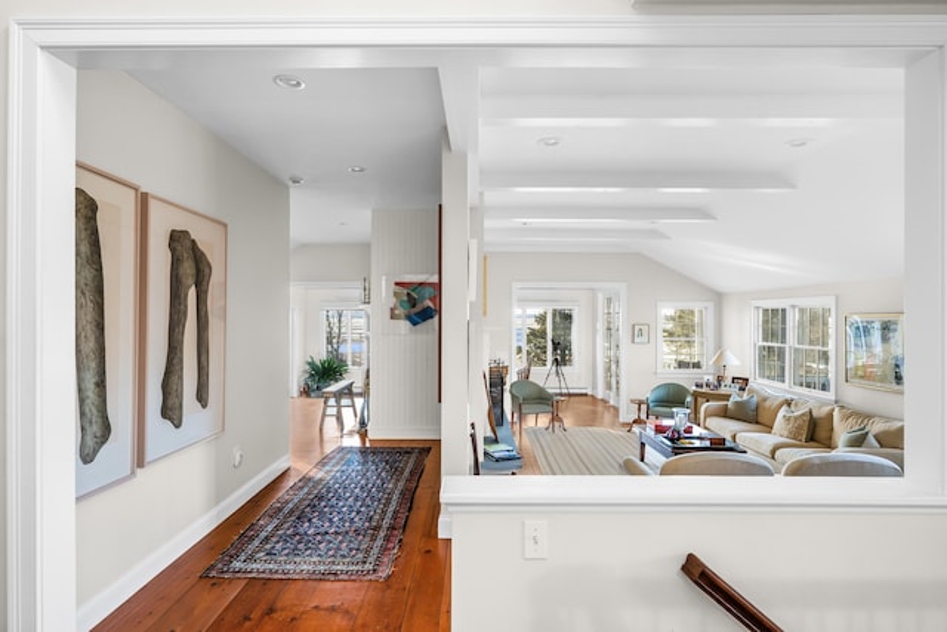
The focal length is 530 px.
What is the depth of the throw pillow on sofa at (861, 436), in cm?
435.9
